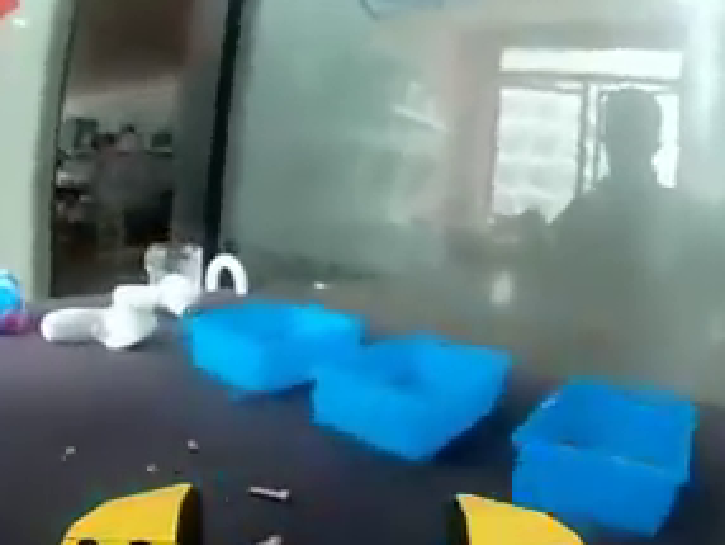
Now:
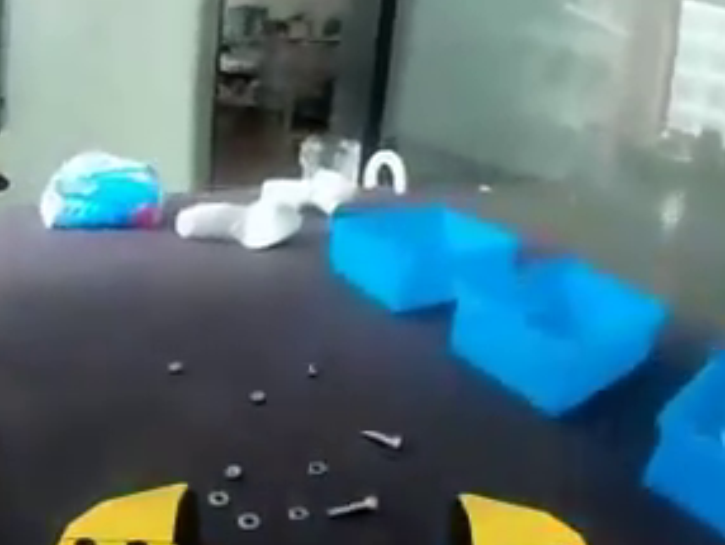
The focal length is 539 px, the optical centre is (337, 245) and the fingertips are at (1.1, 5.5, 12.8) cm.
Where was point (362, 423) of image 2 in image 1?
[249, 483]
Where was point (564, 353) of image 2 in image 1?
[420, 407]
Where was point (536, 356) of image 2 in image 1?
[394, 413]
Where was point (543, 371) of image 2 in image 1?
[403, 425]
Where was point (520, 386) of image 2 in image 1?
[384, 441]
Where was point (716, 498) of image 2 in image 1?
[584, 491]
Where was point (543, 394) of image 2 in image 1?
[406, 444]
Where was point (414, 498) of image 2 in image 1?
[310, 536]
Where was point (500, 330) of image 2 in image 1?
[359, 396]
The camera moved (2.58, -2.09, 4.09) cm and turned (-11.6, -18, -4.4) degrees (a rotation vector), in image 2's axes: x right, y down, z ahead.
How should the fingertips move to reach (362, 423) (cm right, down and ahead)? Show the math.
In image 1: (249, 483)
Lens distortion: too large to triangulate
Estimated depth: about 31.4 cm
Right of the camera: about 1.5 cm
Down from the camera: about 10.8 cm
From the fingertips = (right, down, depth) - fingertips = (1.5, 10.8, 31.4) - (1.1, 5.5, 12.8) = (0.4, 5.3, 18.6) cm
Is that point where the fingertips would close? no
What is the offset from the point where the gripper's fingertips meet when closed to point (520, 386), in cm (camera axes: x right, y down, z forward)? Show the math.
In image 1: (384, 441)
Lens distortion: large, but it has little effect on this depth
With the camera's turn undone = (384, 441) rotated by (11.6, 18, 4.4) degrees = (546, 343)
Disparity in y = 343 - 386 = -43 px
Pixels from centre = 343 - 245 = 98 px
Depth = (focal length * move down - pixels from centre * move ahead) / disparity = (539 * (-2.09) - 98 * 4.09) / (-43) = (-1126.51 - 400.82) / (-43) = -1527.33 / (-43) = 35.5 cm
Right of the camera: about 13.0 cm
Down from the camera: about 10.0 cm
From the fingertips = (right, down, depth) - fingertips = (13.0, 10.0, 35.5) - (1.1, 5.5, 12.8) = (11.9, 4.5, 22.7) cm
Is that point where the fingertips would close? no
